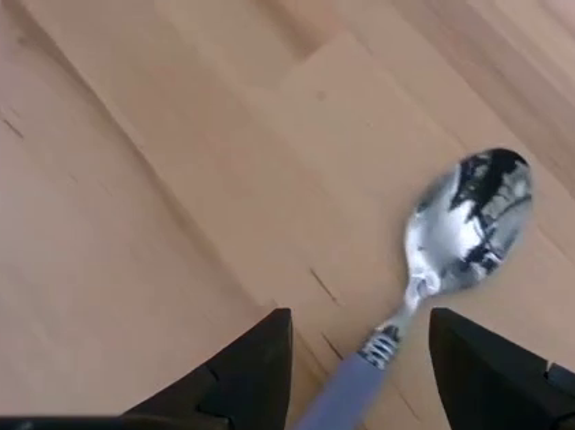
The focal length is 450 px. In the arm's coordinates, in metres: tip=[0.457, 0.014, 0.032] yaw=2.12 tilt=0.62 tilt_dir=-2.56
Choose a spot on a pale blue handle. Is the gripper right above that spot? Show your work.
Pale blue handle: at (336, 403)
Going straight down, the gripper lands at: (360, 335)
Error right in the picture ≈ -0.007 m
Error up in the picture ≈ -0.021 m
Picture right, in the arm's axes = (cos(yaw), sin(yaw)) = (cos(2.12), sin(2.12)) = (-0.522, 0.853)
Picture up, in the arm's axes = (-sin(yaw), cos(yaw)) = (-0.853, -0.522)
Move = error right × picture right + error up × picture up = -0.007 × (-0.522, 0.853) + (-0.021) × (-0.853, -0.522) = (0.022, 0.005) m
Goal = tip + move = (0.457, 0.014) + (0.022, 0.005) = (0.479, 0.019) m
Length of the move = √(0.022² + 0.005²) = 0.023 m
Lined up (within 0.02 m)? 0.023 ≥ 0.02, so no
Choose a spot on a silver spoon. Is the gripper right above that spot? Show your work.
Silver spoon: at (469, 230)
Going straight down, the gripper lands at: (360, 335)
Error right in the picture ≈ 0.034 m
Error up in the picture ≈ 0.030 m
Picture right, in the arm's axes = (cos(yaw), sin(yaw)) = (cos(2.12), sin(2.12)) = (-0.522, 0.853)
Picture up, in the arm's axes = (-sin(yaw), cos(yaw)) = (-0.853, -0.522)
Move = error right × picture right + error up × picture up = 0.034 × (-0.522, 0.853) + 0.030 × (-0.853, -0.522) = (-0.043, 0.013) m
Goal = tip + move = (0.457, 0.014) + (-0.043, 0.013) = (0.414, 0.027) m
Length of the move = √((-0.043)² + 0.013²) = 0.045 m
Lined up (within 0.02 m)? 0.045 ≥ 0.02, so no
